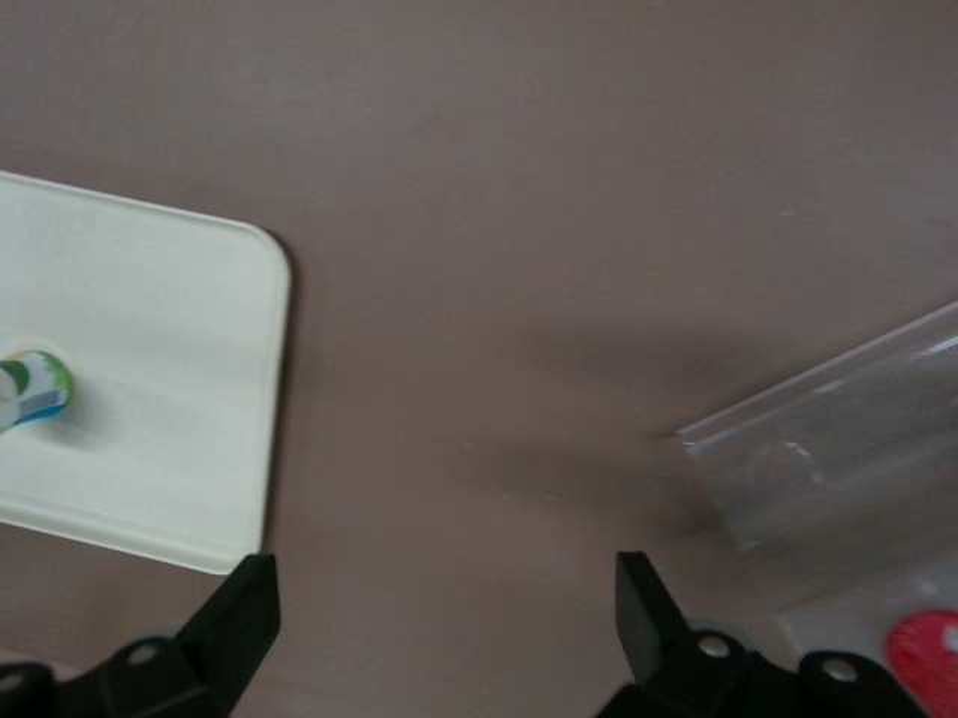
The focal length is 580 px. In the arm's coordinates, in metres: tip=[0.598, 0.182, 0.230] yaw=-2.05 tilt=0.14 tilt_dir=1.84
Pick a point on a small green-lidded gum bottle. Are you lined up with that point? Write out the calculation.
Small green-lidded gum bottle: at (35, 377)
Going straight down, the gripper lands at: (509, 359)
Offset right in the image ≈ -0.330 m
Offset up in the image ≈ -0.009 m
Image right, in the arm's axes = (cos(yaw), sin(yaw)) = (cos(-2.05), sin(-2.05)) = (-0.461, -0.887)
Image up, in the arm's axes = (-sin(yaw), cos(yaw)) = (0.887, -0.461)
Move = offset right · image right + offset up · image up = -0.330 · (-0.461, -0.887) + (-0.009) · (0.887, -0.461) = (0.144, 0.297) m
Target = tip + move = (0.598, 0.182) + (0.144, 0.297) = (0.742, 0.479) m
Distance to move = √(0.144² + 0.297²) = 0.330 m
Lined up (within 0.02 m)? 0.330 ≥ 0.02, so no
